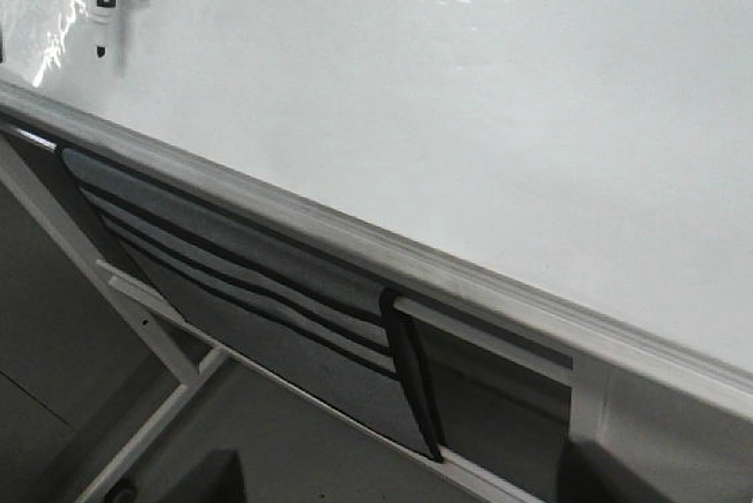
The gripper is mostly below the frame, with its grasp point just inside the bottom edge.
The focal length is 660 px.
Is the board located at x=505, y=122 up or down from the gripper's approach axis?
up
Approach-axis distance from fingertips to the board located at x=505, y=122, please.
about 7.6 inches
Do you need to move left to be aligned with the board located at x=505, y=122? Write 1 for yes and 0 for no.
0
